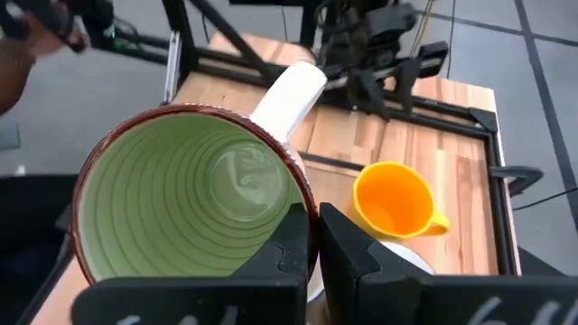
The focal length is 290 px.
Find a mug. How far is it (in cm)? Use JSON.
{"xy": [191, 184], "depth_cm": 14.7}
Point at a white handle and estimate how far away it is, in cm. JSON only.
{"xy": [287, 102], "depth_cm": 12.5}
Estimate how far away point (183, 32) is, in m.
0.621
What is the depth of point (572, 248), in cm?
144.3
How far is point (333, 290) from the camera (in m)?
0.081
